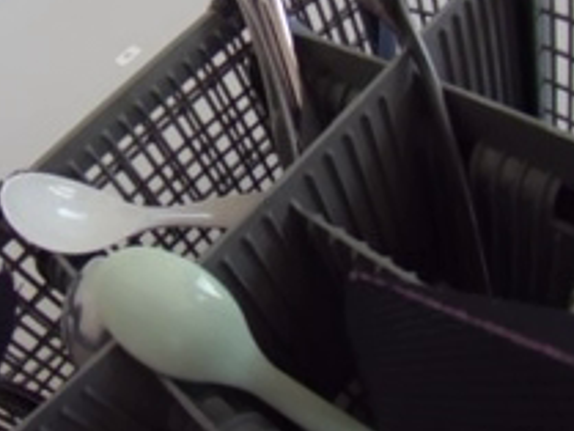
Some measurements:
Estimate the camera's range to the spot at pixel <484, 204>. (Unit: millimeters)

around 170 mm

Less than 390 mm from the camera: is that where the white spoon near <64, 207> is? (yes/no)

yes

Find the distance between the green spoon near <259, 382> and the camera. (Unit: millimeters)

around 142 mm

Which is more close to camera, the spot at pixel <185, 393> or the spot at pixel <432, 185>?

the spot at pixel <185, 393>

